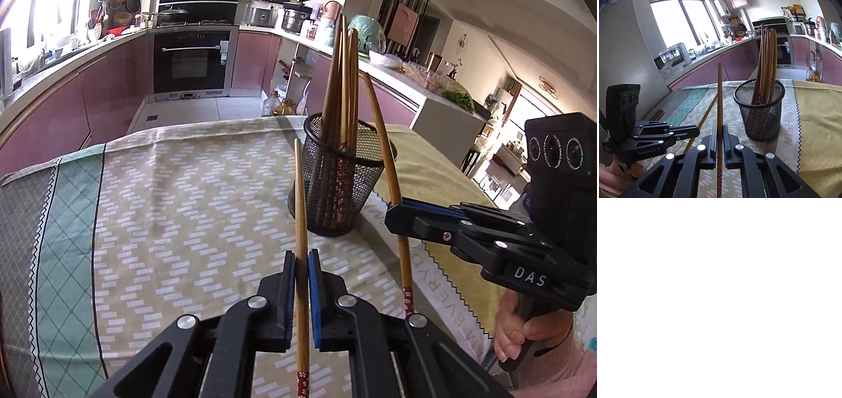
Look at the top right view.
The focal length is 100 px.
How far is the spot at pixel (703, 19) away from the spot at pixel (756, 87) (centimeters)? 236.3 cm
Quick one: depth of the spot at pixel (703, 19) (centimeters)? 168.8 cm
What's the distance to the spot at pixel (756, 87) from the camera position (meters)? 0.185 m
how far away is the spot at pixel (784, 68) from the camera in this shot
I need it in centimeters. 191.9 cm
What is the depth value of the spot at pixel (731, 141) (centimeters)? 8.9 cm
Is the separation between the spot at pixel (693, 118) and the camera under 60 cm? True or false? True
